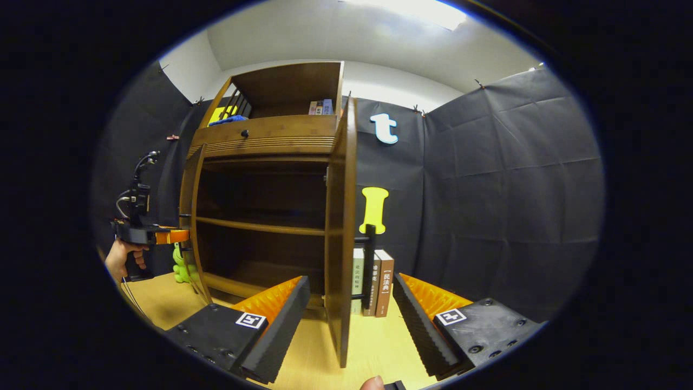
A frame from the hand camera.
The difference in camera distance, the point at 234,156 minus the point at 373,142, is -67.1 centimeters.
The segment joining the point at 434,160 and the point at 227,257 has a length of 144.4 centimeters.
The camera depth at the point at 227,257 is 72.1 centimeters.
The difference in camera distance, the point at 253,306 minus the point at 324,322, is -38.5 centimeters.
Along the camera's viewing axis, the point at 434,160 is 105.7 centimeters out.
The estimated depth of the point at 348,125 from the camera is 18.2 centimeters.
